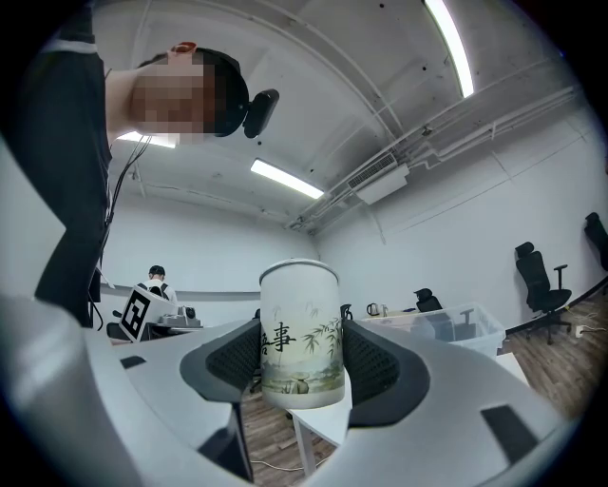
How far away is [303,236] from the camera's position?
12.962ft

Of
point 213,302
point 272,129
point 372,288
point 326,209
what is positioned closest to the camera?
point 272,129

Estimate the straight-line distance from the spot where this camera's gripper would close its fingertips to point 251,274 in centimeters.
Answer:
277.8

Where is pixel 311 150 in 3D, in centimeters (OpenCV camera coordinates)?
(17.3, -167.5, 216.5)

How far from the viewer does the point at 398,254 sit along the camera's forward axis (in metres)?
2.39

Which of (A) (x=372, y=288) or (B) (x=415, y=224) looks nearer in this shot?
(B) (x=415, y=224)

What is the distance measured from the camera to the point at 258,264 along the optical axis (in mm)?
2846

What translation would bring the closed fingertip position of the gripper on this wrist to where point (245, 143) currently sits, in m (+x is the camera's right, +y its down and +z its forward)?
(-0.838, -1.680, 1.729)

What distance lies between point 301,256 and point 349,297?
59.53 inches

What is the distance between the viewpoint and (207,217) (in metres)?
2.47

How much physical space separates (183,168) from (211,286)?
81.27 inches

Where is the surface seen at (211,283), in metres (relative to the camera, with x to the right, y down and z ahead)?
(-1.511, 0.580, 2.180)

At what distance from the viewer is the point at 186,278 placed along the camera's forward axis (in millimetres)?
1957

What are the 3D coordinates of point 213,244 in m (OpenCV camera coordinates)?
(-1.598, -0.085, 2.399)

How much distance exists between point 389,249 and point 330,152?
2.06 m

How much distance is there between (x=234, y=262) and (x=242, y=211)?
1122mm

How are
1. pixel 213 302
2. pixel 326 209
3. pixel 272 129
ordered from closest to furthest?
pixel 272 129, pixel 213 302, pixel 326 209

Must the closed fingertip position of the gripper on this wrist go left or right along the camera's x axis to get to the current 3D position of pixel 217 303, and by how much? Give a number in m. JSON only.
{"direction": "left", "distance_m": 1.410}

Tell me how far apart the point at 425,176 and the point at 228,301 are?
14.031 feet

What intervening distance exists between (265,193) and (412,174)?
300.8cm

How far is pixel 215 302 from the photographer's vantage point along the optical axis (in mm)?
2150

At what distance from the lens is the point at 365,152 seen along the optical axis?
2224 millimetres

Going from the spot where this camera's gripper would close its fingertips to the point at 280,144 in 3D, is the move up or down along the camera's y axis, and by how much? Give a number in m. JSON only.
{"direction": "up", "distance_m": 1.723}

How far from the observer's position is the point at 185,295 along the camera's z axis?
189.4 centimetres

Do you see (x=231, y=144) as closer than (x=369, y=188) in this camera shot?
Yes

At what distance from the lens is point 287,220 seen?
3.42m

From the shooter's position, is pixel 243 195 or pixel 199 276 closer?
pixel 199 276
